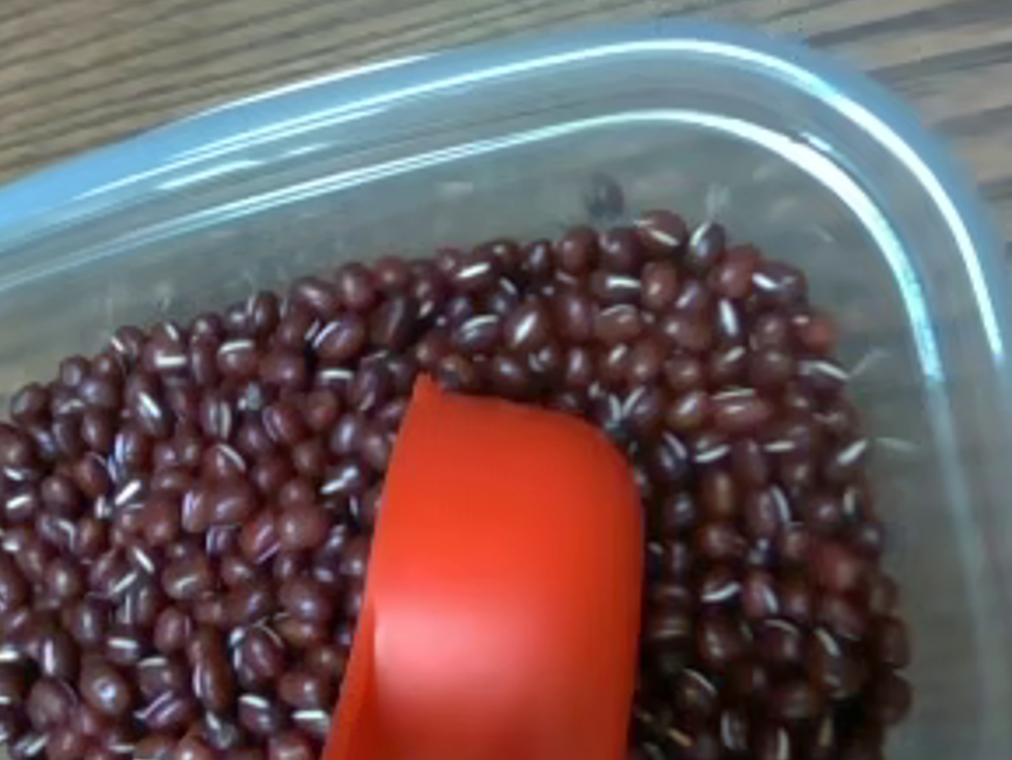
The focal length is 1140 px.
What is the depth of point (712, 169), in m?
0.143
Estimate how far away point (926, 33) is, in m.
0.183
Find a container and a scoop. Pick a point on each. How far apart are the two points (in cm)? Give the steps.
Container: at (372, 131), depth ≈ 13.4 cm
Scoop: at (495, 635), depth ≈ 11.9 cm
Gap across the image ≈ 5.9 cm
Depth gap = 13.4 − 11.9 = 1.5 cm
Distance = √(gap across the image² + depth gap²) = √(5.9² + 1.5²) = 6.1 cm
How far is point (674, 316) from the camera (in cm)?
15.7
